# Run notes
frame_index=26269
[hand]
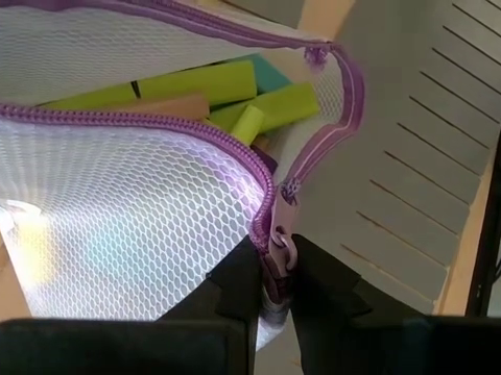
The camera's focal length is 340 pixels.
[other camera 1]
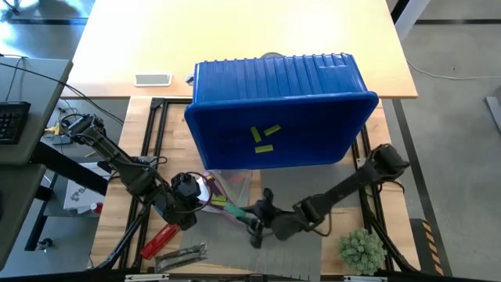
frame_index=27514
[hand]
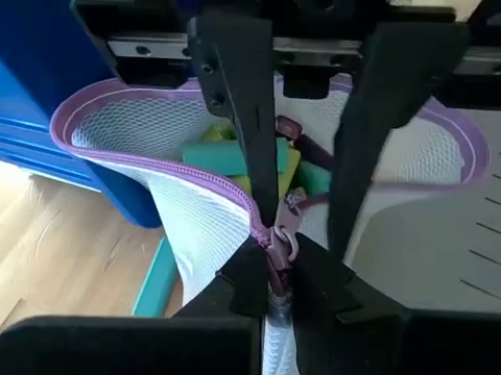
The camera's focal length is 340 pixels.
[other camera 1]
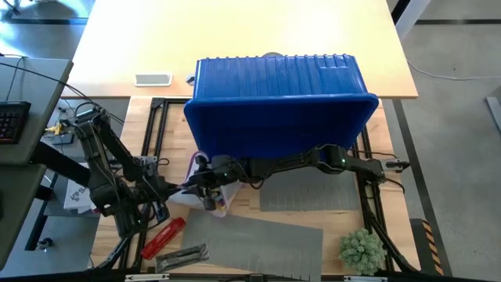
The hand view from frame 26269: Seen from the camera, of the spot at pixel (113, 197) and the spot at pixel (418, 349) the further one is the spot at pixel (113, 197).
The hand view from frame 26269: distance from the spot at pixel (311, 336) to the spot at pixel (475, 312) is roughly 30cm
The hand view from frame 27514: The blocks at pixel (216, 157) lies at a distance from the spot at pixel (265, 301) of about 13cm.
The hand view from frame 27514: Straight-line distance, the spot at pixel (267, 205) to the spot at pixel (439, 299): 25cm.
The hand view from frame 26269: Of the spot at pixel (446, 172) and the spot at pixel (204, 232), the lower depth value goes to the spot at pixel (204, 232).
